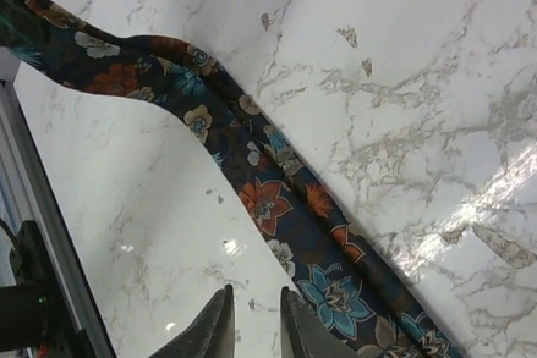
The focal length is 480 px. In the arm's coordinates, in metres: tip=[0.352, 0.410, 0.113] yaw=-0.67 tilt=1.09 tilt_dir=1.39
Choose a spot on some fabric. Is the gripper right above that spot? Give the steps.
Fabric: at (354, 291)
Where the gripper would land: (392, 284)
Offset right in the image ~ -0.017 m
Offset up in the image ~ -0.004 m
Image right, in the arm's axes = (cos(yaw), sin(yaw)) = (cos(-0.67), sin(-0.67)) = (0.784, -0.621)
Image up, in the arm's axes = (-sin(yaw), cos(yaw)) = (0.621, 0.784)
Move = offset right * image right + offset up * image up = -0.017 * (0.784, -0.621) + (-0.004) * (0.621, 0.784) = (-0.016, 0.007) m
New position = tip + move = (0.352, 0.410) + (-0.016, 0.007) = (0.336, 0.417) m
Length of the move = sqrt((-0.016)**2 + 0.007**2) = 0.017 m
Lined up (within 0.02 m)? 0.017 < 0.02, so yes
